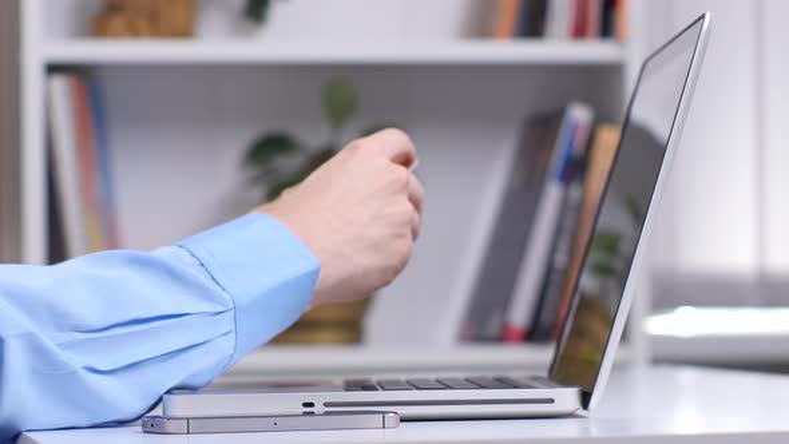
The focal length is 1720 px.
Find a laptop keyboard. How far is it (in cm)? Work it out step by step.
Pixel: (437, 384)
Edges: (343, 384), (536, 385)
Span in the image = sqrt((536 - 343)**2 + (385 - 384)**2) = 193 px
Physical span ~ 10.7 cm
Depth = focal length * physical span / span in the image = 1720 * 10.7 / 193 = 95.4 cm
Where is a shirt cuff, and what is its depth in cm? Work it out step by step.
Pixel: (258, 274)
Edges: (232, 221), (284, 329)
Span in the image = sqrt((284 - 232)**2 + (329 - 221)**2) = 120 px
Physical span ~ 6.9 cm
Depth = focal length * physical span / span in the image = 1720 * 6.9 / 120 = 98.9 cm
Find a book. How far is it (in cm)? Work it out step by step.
Pixel: (546, 221)
Edges: (511, 341), (581, 103)
Span in the image = sqrt((581 - 511)**2 + (341 - 103)**2) = 248 px
Physical span ~ 25.3 cm
Depth = focal length * physical span / span in the image = 1720 * 25.3 / 248 = 175.5 cm
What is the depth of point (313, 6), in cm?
193.9
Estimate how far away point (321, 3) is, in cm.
194.1
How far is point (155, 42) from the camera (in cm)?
171.4
